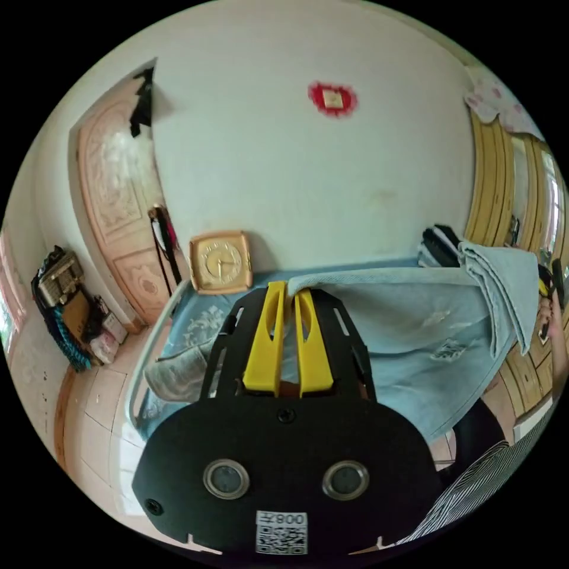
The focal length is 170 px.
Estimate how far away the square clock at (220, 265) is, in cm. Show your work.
Physical size ≈ 44.0 cm
Opposite edges: (217, 231), (223, 294)
Size in the image = √((223 - 217)² + (294 - 231)²) = 63 px
Depth = focal length × physical size / size in the image = 170 × 44.0 / 63 = 118.7 cm
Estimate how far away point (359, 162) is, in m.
0.883
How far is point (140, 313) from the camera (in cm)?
161.8
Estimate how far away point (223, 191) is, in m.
0.937
